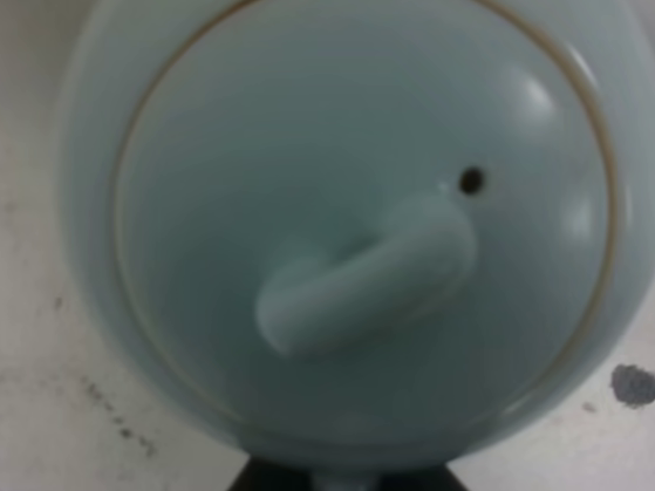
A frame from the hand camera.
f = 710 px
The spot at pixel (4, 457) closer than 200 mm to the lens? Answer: Yes
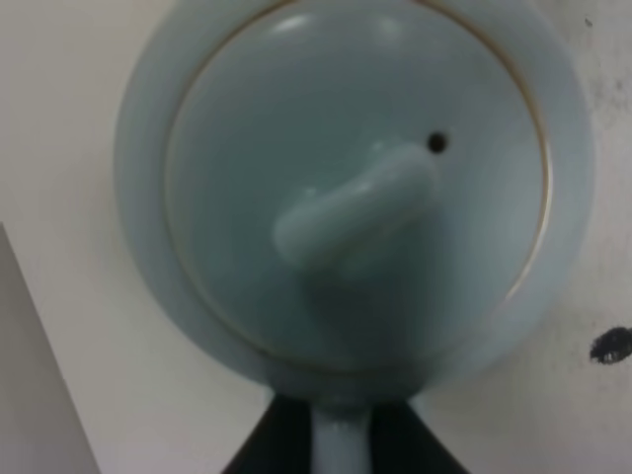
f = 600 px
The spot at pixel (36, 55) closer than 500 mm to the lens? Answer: Yes
